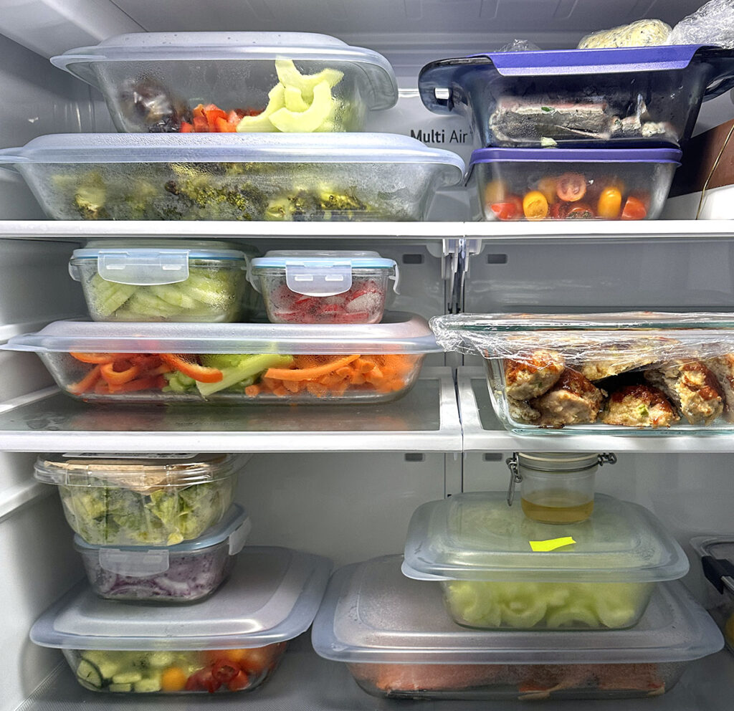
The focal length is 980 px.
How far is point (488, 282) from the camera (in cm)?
95.6
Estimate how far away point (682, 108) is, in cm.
77.6
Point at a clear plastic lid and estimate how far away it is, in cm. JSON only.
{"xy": [434, 638], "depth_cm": 83.0}
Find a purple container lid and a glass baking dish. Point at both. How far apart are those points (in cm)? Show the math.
Purple container lid: at (575, 155), depth ≈ 77.3 cm
Glass baking dish: at (234, 362), depth ≈ 82.3 cm
Gap across the image ≈ 32.1 cm
Depth gap = 82.3 − 77.3 = 5.0 cm
Distance = √(gap across the image² + depth gap²) = √(32.1² + 5.0²) = 32.5 cm
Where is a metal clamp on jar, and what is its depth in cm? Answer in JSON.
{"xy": [555, 484], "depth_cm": 85.0}
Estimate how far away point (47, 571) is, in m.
0.885
